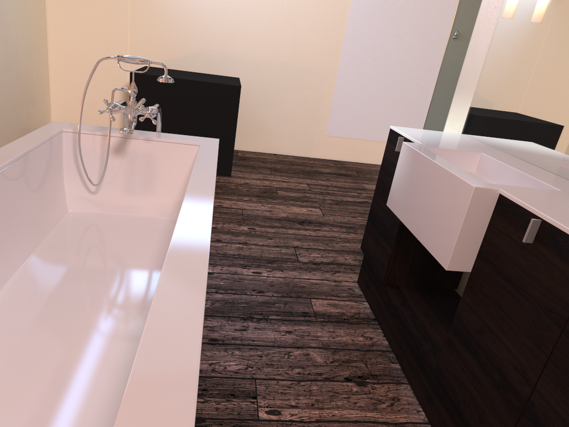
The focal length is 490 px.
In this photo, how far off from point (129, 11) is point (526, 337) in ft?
15.4

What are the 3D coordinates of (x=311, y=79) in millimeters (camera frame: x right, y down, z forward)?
(280, -1598, 5112)

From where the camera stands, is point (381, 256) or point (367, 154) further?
point (367, 154)

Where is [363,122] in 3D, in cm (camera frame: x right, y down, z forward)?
(86, -120, 535)

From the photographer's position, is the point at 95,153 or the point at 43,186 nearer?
the point at 43,186

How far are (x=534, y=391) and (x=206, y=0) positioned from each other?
462 centimetres

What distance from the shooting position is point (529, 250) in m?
1.23

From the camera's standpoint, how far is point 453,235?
146cm

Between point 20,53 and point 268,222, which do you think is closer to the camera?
point 268,222

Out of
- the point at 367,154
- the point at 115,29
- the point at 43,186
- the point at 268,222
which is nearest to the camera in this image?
the point at 43,186

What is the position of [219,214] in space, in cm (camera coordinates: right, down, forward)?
(-45, -13, 337)

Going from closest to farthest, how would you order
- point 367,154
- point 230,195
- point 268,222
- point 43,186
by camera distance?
point 43,186, point 268,222, point 230,195, point 367,154

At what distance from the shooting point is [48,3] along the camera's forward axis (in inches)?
181

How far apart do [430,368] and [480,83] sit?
133 cm

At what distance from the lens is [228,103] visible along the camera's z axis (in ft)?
13.3

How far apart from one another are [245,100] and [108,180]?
9.99 ft

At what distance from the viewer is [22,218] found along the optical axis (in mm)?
1830

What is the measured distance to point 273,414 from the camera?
1676 mm

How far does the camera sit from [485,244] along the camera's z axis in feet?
4.69

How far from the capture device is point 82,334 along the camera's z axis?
1447 mm

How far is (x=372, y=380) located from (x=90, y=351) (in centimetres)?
106

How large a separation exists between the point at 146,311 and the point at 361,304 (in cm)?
119

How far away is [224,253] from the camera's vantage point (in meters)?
2.79
